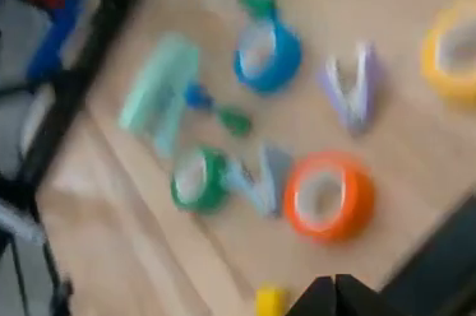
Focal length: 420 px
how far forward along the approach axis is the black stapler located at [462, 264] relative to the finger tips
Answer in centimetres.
Something like 7.8 centimetres.
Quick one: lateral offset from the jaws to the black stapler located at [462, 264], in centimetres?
Maybe 6.9 centimetres right.
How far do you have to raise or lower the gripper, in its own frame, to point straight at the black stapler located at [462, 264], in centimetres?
Shift 3.1 centimetres down.
